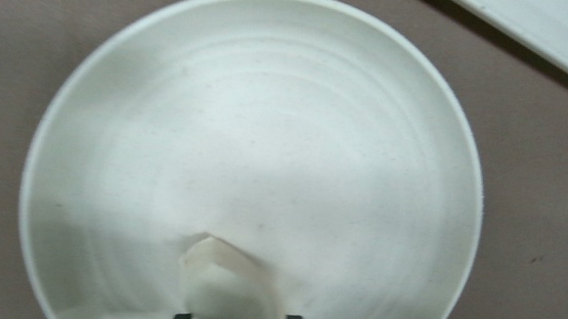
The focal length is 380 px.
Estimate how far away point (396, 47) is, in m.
0.15
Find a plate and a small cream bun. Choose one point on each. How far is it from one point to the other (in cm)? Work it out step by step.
Plate: at (336, 115), depth ≈ 16.9 cm
Small cream bun: at (224, 296), depth ≈ 17.0 cm
Difference across the image ≈ 9.5 cm
Depth difference = 17.0 - 16.9 = 0.1 cm
Total distance = sqrt(difference across the image^2 + depth difference^2) = sqrt(9.5^2 + 0.1^2) = 9.5 cm
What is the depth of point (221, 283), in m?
0.17
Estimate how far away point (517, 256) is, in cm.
21.0
